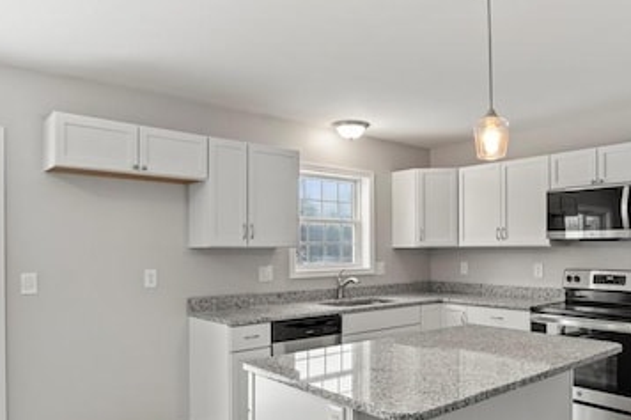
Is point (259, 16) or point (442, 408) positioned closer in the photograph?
point (442, 408)

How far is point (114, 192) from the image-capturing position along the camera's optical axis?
12.1 ft

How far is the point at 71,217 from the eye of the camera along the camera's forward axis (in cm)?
351

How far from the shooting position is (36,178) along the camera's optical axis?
3.41 metres

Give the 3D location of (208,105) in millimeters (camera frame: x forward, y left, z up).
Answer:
(4163, 794, 775)

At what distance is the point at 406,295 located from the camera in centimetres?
516

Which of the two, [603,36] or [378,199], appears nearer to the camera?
[603,36]

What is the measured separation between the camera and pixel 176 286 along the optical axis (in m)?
3.90

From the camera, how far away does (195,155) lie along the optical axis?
3745 mm

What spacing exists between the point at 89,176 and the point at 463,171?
3.18m

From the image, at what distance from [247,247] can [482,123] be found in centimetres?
226

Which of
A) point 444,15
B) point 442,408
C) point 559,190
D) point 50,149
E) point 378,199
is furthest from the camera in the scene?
point 378,199

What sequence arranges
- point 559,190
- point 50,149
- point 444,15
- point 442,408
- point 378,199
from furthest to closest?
point 378,199 → point 559,190 → point 50,149 → point 444,15 → point 442,408

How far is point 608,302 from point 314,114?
9.19 feet

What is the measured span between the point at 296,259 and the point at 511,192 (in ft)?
6.42

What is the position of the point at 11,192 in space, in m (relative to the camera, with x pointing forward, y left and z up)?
(3.31, 1.79, 0.09)

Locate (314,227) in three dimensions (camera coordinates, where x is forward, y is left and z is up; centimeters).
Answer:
(492, 0, -17)

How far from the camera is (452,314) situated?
182 inches

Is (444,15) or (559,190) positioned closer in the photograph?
(444,15)

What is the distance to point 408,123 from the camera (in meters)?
4.64

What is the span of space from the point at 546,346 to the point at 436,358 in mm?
569

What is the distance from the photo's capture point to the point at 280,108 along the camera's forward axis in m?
4.24

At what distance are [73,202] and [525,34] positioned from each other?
2861 millimetres
